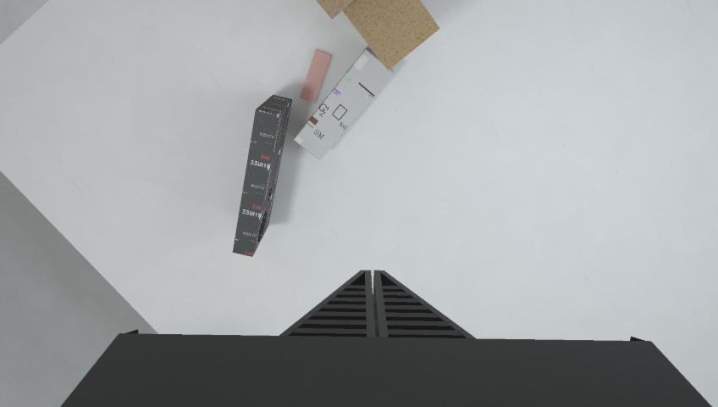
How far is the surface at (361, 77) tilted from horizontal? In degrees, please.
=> 0
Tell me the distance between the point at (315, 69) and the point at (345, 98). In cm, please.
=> 6
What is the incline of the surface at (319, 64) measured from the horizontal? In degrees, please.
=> 0
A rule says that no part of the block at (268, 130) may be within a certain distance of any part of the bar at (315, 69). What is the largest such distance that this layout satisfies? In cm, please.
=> 1
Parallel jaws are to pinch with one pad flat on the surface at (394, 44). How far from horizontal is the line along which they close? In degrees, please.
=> 90
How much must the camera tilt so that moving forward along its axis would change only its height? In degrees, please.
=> 22
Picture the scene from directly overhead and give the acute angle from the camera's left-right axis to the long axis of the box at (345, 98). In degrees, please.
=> 50
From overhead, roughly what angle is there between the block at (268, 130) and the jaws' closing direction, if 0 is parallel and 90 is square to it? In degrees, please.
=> 77
